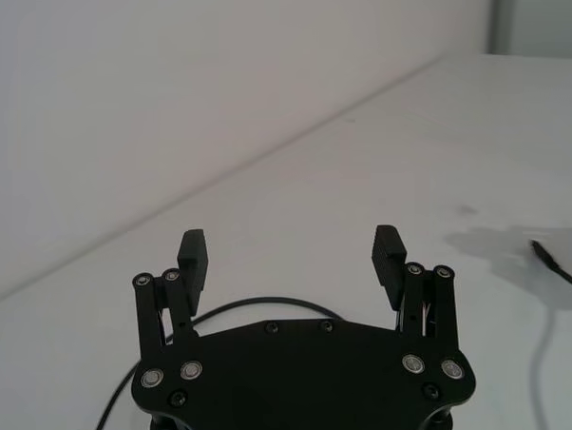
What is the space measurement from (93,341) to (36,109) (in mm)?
238

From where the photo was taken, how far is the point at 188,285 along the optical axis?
145mm

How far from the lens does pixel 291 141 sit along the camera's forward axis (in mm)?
597

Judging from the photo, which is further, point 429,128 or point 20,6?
point 429,128

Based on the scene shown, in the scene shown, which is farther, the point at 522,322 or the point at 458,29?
the point at 458,29

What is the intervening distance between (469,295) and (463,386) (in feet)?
0.76

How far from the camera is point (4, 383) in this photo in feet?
1.07

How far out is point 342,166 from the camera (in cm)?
50.4

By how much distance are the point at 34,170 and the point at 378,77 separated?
540 millimetres

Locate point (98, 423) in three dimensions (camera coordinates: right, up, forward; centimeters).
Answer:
(-14.3, -15.9, 27.8)

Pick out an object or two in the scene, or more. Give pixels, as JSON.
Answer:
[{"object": "cable", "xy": [252, 301]}]

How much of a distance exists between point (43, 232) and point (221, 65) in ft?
0.97

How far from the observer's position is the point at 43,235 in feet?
1.41

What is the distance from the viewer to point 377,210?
414 millimetres

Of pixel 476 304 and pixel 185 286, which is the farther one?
pixel 476 304

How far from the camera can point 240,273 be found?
0.38m

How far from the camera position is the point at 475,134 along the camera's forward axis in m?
0.50

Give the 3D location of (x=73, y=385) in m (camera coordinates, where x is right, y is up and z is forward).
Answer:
(-0.180, -0.145, 0.310)
